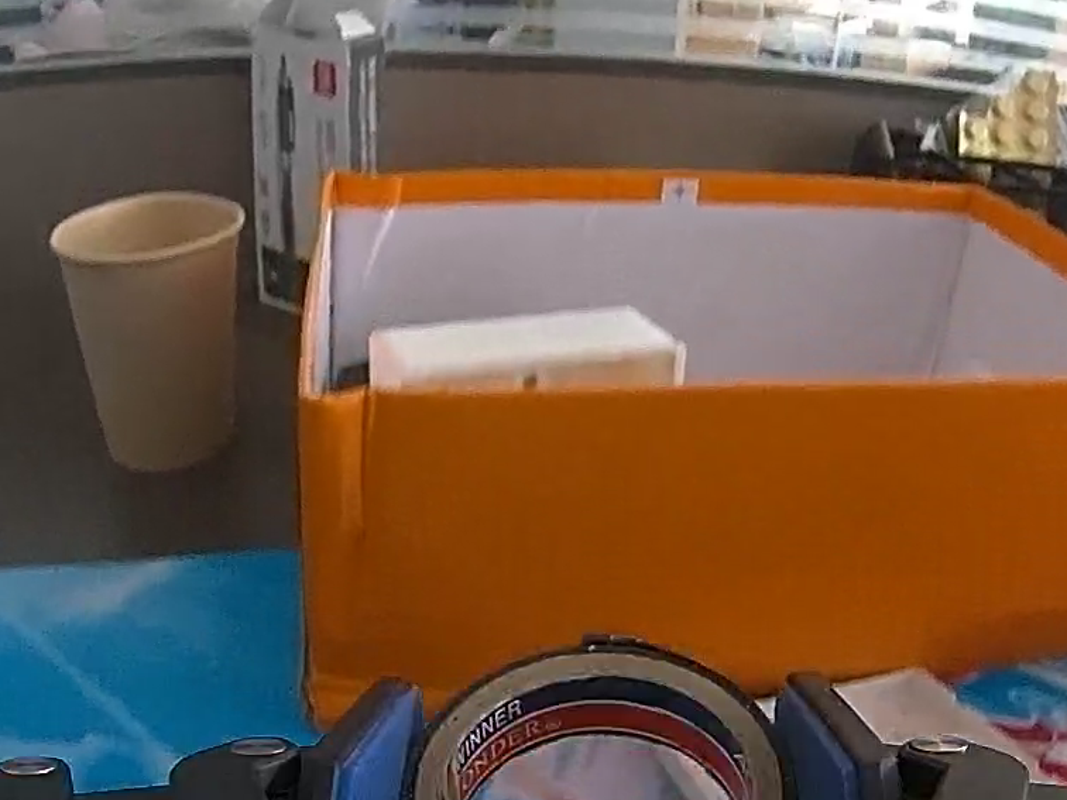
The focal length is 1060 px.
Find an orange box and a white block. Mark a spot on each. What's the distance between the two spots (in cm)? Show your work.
Orange box: pixel (747, 501), depth: about 25.7 cm
White block: pixel (528, 346), depth: about 29.3 cm
Difference in the image plane: about 7.0 cm
Depth difference = 29.3 - 25.7 = 3.6 cm
Total distance = sqrt(difference in the image plane^2 + depth difference^2) = sqrt(7.0^2 + 3.6^2) = 7.9 cm
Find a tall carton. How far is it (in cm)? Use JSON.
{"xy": [316, 134], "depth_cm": 46.1}
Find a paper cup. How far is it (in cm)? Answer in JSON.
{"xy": [154, 325], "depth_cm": 35.2}
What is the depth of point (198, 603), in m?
0.31
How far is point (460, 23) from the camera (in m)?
0.51
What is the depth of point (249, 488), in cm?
37.8
